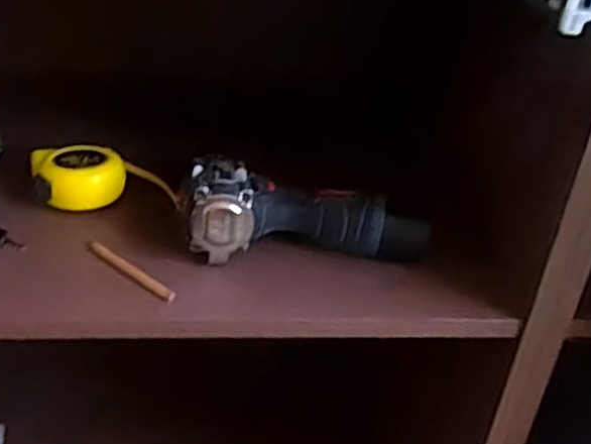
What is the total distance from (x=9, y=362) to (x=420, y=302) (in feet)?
2.060

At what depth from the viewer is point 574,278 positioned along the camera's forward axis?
1.802 feet

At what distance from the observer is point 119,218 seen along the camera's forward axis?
2.091 feet

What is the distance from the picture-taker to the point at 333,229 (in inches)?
23.66

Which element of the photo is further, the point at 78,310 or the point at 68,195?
the point at 68,195

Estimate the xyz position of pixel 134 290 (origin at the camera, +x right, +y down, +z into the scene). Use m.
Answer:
(-0.128, 0.054, 0.568)

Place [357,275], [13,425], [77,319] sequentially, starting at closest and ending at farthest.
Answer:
[77,319]
[357,275]
[13,425]

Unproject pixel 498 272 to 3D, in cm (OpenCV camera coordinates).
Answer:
(15.9, 4.0, 56.8)

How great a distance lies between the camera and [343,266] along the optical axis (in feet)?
2.024

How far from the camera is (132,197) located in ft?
2.152

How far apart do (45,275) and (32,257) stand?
24 mm

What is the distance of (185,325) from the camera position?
0.550 metres

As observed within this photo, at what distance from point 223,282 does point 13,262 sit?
0.561ft

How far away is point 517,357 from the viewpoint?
585mm

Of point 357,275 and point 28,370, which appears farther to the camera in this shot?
point 28,370

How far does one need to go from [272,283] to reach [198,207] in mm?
96

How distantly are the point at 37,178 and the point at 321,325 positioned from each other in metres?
0.283

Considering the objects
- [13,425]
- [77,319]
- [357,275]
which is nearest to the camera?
[77,319]

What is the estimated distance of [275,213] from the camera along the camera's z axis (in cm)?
58.7

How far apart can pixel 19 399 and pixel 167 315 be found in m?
0.511

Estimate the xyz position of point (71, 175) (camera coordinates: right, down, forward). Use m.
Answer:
(-0.199, -0.042, 0.627)

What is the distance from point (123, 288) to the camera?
0.569m
